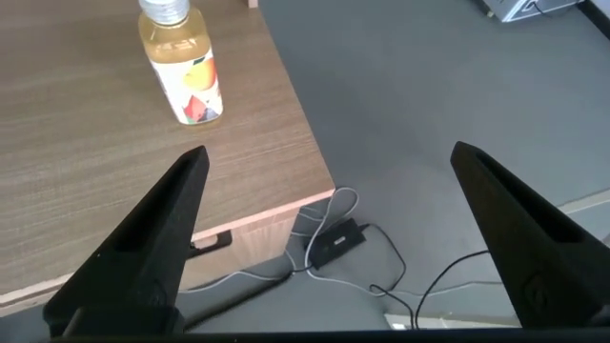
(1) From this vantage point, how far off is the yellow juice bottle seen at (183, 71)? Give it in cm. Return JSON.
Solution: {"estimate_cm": 30.5}
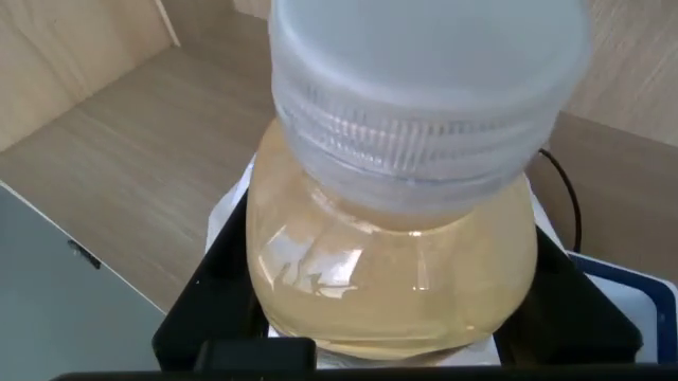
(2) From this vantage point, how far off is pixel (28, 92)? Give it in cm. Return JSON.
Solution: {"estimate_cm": 44.6}
